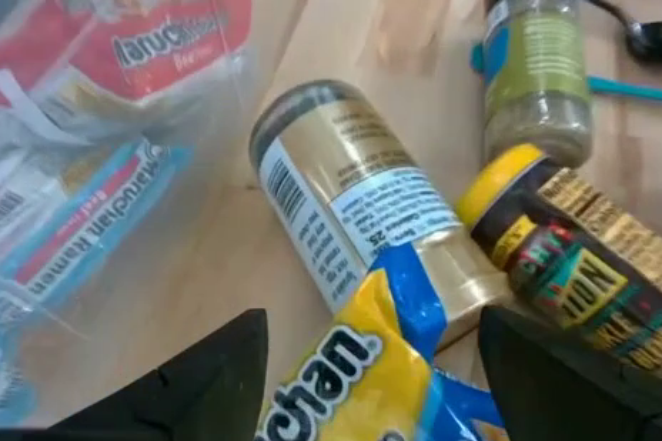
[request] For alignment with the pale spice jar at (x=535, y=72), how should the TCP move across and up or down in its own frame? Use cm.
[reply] You'd move 8 centimetres right and 6 centimetres up.
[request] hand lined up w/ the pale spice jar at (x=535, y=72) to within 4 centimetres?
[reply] No
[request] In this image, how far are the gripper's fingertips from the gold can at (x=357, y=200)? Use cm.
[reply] Something like 7 centimetres.
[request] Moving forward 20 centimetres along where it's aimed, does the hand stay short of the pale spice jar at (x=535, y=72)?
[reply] No
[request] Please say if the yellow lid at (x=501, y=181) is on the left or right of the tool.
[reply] Right, judging by the image.
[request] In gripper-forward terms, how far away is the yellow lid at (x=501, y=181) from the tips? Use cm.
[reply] 9 centimetres forward.
